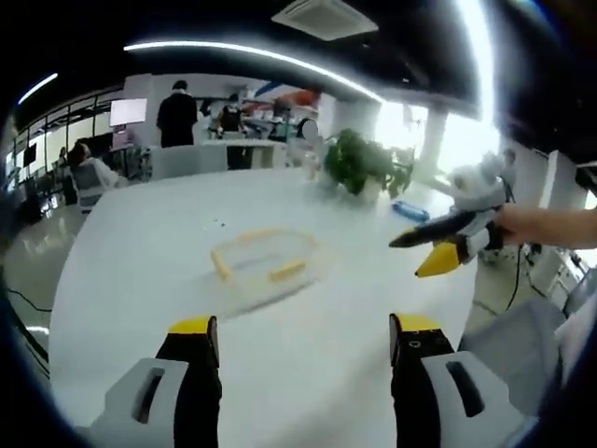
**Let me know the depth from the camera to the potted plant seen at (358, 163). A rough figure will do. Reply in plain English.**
Somewhere near 0.7 m.

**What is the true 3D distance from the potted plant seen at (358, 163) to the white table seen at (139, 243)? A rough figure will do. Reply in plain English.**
Approximately 0.8 m.

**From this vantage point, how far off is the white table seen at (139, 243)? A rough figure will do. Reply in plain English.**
About 0.4 m from the camera.

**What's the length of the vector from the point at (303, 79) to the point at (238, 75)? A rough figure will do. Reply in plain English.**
Approximately 1.8 m.

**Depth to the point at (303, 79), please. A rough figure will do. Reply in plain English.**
It's roughly 4.5 m from the lens.

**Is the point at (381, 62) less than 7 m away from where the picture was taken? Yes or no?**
yes

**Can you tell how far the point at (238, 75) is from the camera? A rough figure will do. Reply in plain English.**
Estimated at 3.9 m.

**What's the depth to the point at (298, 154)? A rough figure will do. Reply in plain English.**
Estimated at 2.0 m.

